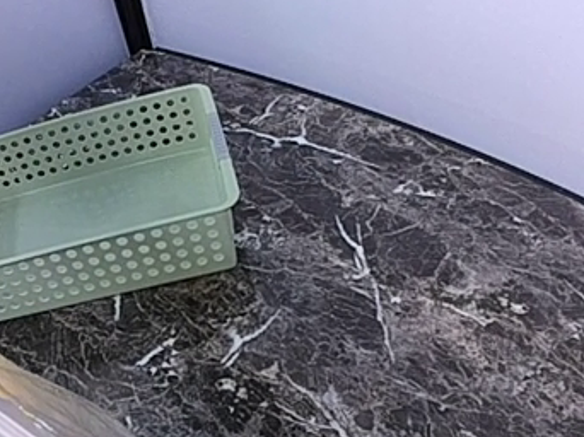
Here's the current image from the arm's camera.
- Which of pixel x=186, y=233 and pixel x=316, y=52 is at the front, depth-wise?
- pixel x=186, y=233
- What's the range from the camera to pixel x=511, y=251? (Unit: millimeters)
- 528 mm
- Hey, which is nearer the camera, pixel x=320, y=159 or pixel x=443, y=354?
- pixel x=443, y=354
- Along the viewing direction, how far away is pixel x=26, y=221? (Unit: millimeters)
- 595 mm
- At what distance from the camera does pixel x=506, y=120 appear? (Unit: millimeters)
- 611 mm
